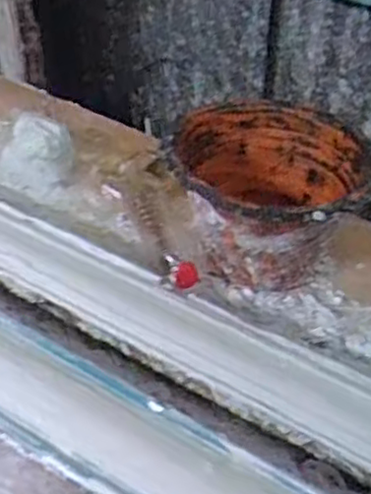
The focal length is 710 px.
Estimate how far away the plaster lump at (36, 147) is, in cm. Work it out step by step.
Endpoints: (2, 150), (70, 180)
Physical span ~ 11.1 cm
Span in pixels = sqrt((70 - 2)**2 + (180 - 150)**2) = 74 px
Depth = focal length * physical span / span in pixels = 710 * 11.1 / 74 = 106.5 cm
